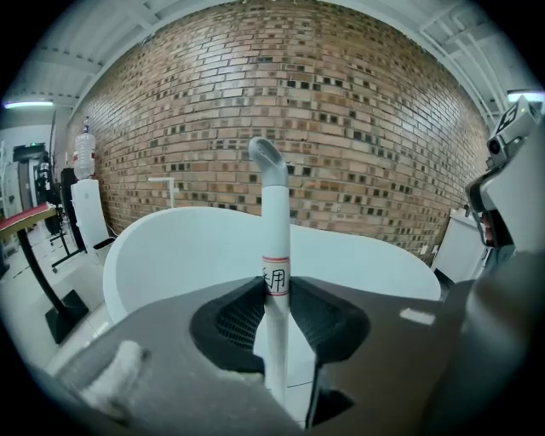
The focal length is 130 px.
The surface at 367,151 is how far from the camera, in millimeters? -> 587 mm or so.
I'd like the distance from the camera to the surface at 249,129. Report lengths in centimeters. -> Estimated at 58.9 cm.
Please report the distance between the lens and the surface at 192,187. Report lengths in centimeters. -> About 69.6 cm from the camera.
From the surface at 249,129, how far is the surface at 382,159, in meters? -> Close to 0.780 m.
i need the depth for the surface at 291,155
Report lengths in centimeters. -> It's roughly 62.4 cm from the lens.
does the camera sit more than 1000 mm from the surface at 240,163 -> no
